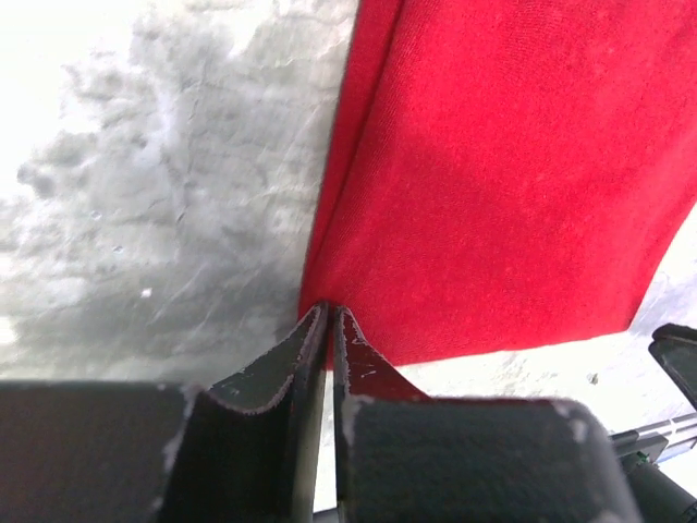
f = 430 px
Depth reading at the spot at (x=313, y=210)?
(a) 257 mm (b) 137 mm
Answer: (b)
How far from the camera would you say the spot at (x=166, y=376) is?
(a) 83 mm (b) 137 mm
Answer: (b)
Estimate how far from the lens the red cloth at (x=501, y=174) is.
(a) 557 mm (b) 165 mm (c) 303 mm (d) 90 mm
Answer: (b)
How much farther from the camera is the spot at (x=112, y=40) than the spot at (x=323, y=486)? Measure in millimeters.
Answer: 31 mm
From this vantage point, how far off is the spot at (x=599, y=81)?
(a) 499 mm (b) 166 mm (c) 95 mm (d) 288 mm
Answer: (b)
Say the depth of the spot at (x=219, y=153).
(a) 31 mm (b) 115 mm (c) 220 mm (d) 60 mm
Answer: (b)
